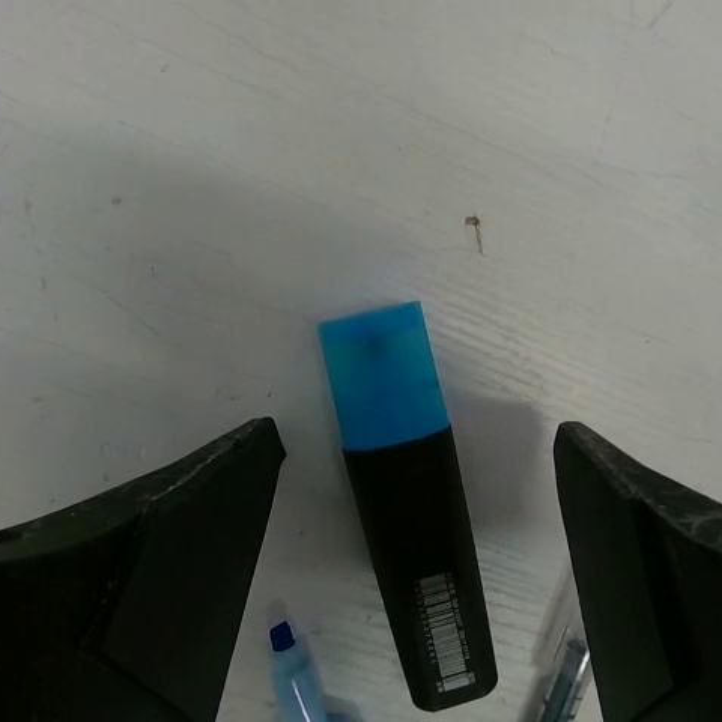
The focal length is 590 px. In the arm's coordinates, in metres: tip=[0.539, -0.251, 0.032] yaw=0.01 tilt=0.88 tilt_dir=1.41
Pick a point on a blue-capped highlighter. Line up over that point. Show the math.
Blue-capped highlighter: at (406, 527)
Where the gripper would land: (414, 433)
Gap right in the picture ≈ -0.003 m
Gap up in the picture ≈ -0.023 m
Picture right, in the arm's axes = (cos(yaw), sin(yaw)) = (cos(0.01), sin(0.01)) = (1.000, 0.010)
Picture up, in the arm's axes = (-sin(yaw), cos(yaw)) = (-0.010, 1.000)
Move = gap right × picture right + gap up × picture up = -0.003 × (1.000, 0.010) + (-0.023) × (-0.010, 1.000) = (-0.003, -0.023) m
Goal = tip + move = (0.539, -0.251) + (-0.003, -0.023) = (0.536, -0.274) m
Distance to move = √((-0.003)² + (-0.023)²) = 0.023 m
Lined up to begin with (within 0.02 m)? 0.023 ≥ 0.02, so no
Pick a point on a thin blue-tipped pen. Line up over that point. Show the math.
Thin blue-tipped pen: at (285, 662)
Where the gripper would land: (414, 433)
Gap right in the picture ≈ -0.033 m
Gap up in the picture ≈ -0.059 m
Picture right, in the arm's axes = (cos(yaw), sin(yaw)) = (cos(0.01), sin(0.01)) = (1.000, 0.010)
Picture up, in the arm's axes = (-sin(yaw), cos(yaw)) = (-0.010, 1.000)
Move = gap right × picture right + gap up × picture up = -0.033 × (1.000, 0.010) + (-0.059) × (-0.010, 1.000) = (-0.032, -0.059) m
Goal = tip + move = (0.539, -0.251) + (-0.032, -0.059) = (0.507, -0.310) m
Distance to move = √((-0.032)² + (-0.059)²) = 0.067 m
Lined up to begin with (within 0.02 m)? 0.067 ≥ 0.02, so no
